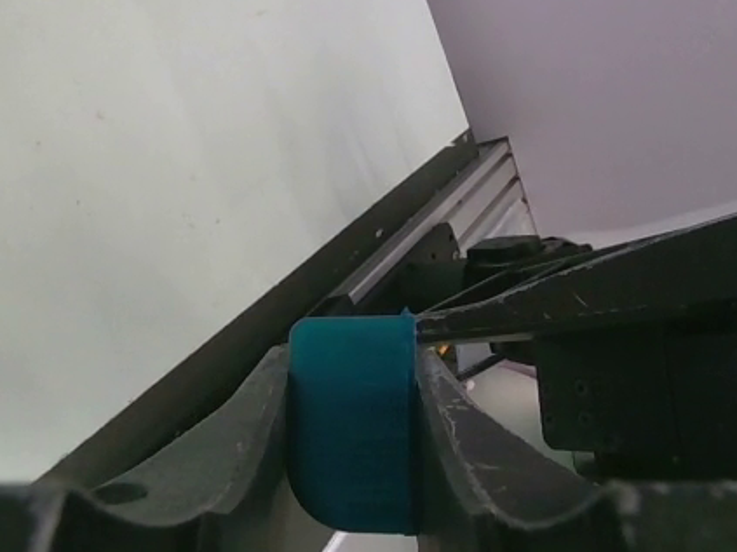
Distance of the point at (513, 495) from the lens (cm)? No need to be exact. 7 centimeters
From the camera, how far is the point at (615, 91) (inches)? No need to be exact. 28 inches
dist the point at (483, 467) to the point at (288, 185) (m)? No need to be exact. 0.40 meters
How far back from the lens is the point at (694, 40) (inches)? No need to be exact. 26 inches
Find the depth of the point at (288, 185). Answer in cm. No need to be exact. 47 centimeters
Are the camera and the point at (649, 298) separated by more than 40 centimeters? no
